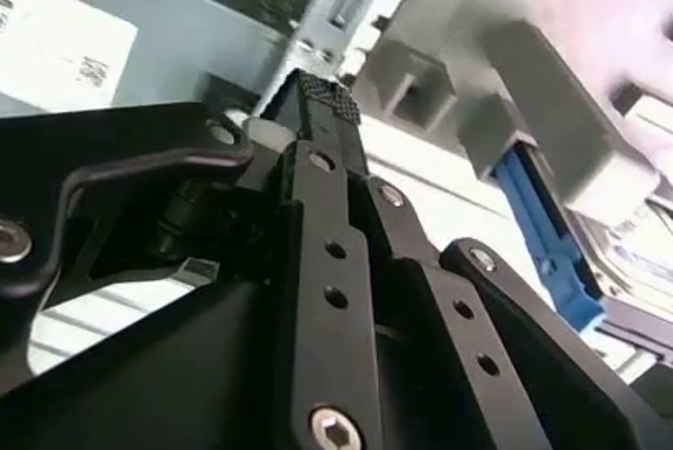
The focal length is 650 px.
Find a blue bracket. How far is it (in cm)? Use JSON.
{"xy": [556, 256], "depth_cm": 28.7}
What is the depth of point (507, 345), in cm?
10.8
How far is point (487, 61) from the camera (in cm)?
37.1
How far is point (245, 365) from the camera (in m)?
0.08
